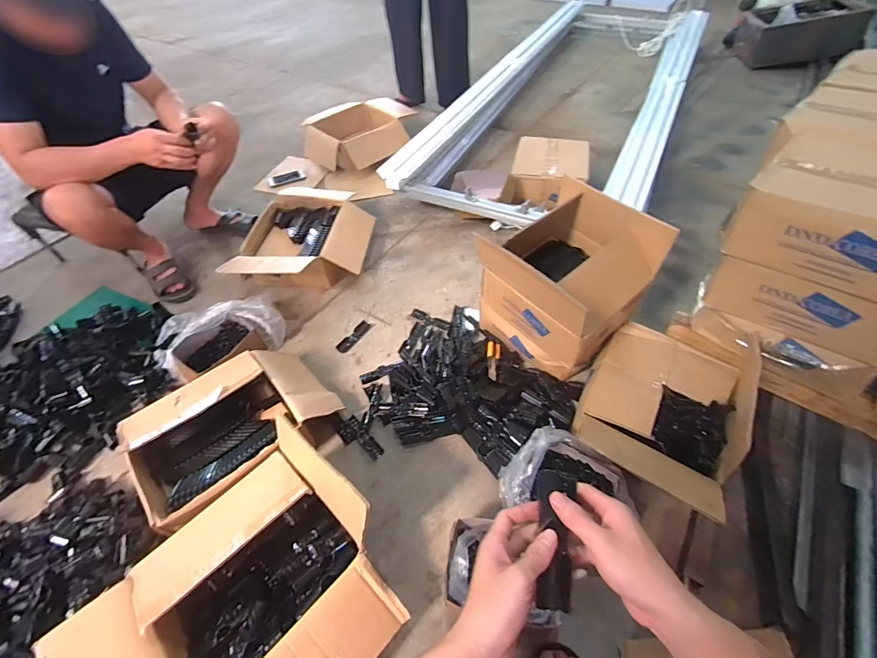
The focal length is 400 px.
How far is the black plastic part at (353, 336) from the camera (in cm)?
122.1
